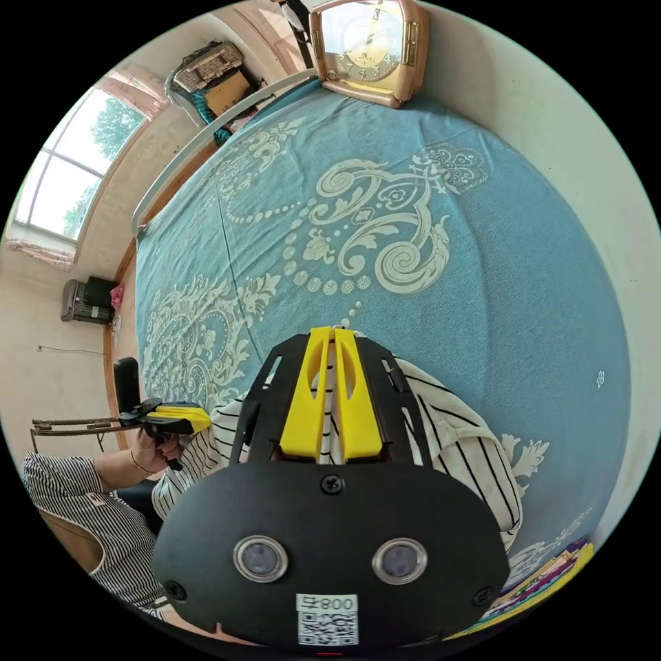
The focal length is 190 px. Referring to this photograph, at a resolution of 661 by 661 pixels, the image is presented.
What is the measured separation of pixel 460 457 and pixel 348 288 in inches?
10.31

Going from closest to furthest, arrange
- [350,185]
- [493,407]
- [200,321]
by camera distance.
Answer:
[493,407] → [350,185] → [200,321]

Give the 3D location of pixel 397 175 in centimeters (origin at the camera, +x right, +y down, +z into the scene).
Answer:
(10.9, -25.5, 23.3)

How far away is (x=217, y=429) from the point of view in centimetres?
27.3

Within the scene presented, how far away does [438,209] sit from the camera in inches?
8.26

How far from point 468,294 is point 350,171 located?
27.6cm

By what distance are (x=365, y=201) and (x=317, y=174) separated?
125mm

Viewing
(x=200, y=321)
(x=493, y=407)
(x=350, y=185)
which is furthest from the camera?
(x=200, y=321)

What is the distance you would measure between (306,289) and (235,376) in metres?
0.182

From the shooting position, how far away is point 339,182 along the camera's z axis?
0.874 ft

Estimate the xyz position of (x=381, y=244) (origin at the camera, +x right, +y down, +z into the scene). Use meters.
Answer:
(0.069, -0.123, 0.236)

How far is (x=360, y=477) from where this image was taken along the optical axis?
47 millimetres

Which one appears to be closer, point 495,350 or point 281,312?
point 495,350

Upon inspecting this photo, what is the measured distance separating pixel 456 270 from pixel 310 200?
253 millimetres

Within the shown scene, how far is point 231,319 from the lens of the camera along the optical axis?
1.003 ft

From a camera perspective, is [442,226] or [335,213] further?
[335,213]

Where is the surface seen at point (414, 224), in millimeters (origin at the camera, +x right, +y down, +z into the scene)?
(116, -151, 222)

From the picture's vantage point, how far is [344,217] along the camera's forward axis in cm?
25.7

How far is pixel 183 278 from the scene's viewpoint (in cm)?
37.3

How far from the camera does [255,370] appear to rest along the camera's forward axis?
279 millimetres

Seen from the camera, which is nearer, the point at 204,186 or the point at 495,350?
the point at 495,350

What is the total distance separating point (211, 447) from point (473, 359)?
1.407ft

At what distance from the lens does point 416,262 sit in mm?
219
